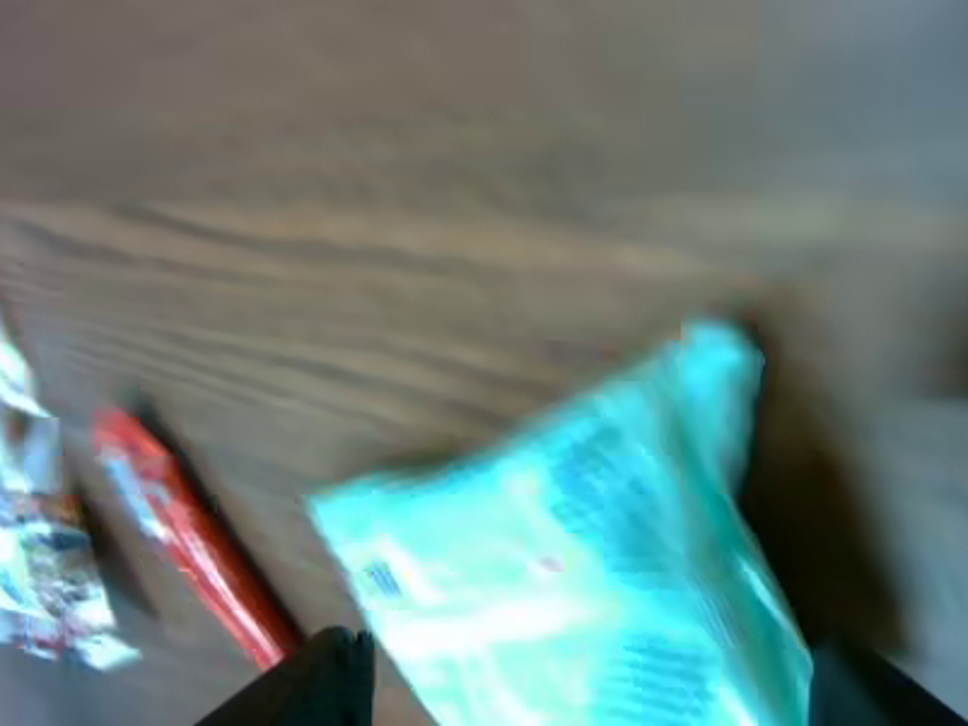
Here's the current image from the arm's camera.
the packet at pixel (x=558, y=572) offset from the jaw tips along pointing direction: 0.043 metres
